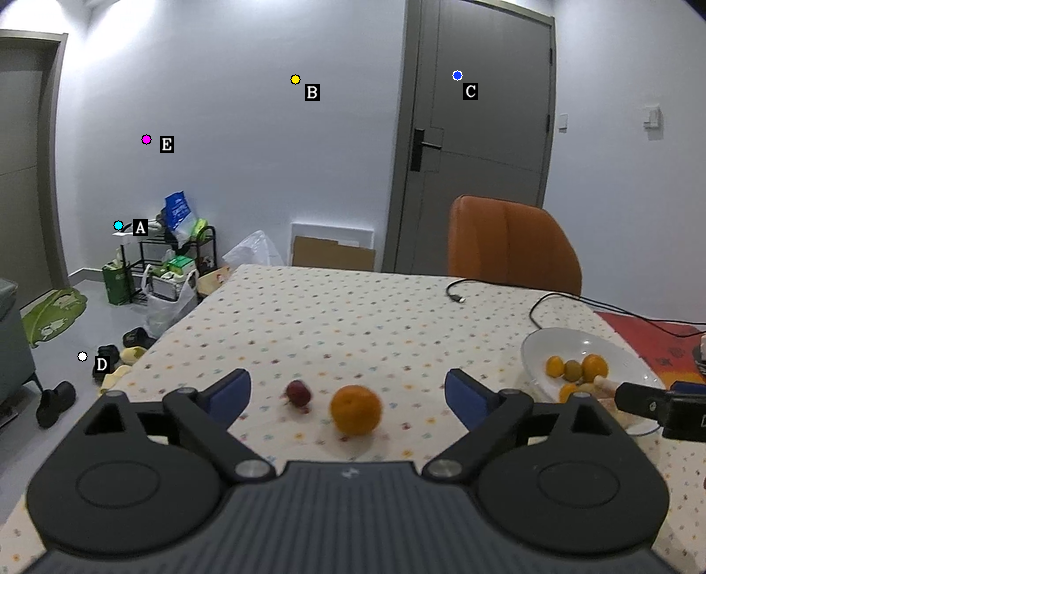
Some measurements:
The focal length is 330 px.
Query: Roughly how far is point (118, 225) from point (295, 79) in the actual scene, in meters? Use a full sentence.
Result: The segment joining point (118, 225) and point (295, 79) has a length of 1.53 m.
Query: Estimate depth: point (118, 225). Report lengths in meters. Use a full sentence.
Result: The camera is separated from point (118, 225) by 1.84 m.
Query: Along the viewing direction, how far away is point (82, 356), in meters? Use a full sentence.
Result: Measured from the camera, point (82, 356) is 1.29 m away.
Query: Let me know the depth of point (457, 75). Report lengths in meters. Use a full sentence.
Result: Point (457, 75) lies at roughly 1.38 m from the camera.
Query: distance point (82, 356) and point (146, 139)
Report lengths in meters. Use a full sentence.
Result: The distance from point (82, 356) to point (146, 139) is 1.35 m.
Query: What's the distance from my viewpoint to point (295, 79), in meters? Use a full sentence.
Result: Looking through the camera, point (295, 79) is about 1.46 m away.
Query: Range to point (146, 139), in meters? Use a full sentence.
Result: Seen from the camera, point (146, 139) lies at a depth of 1.61 m.
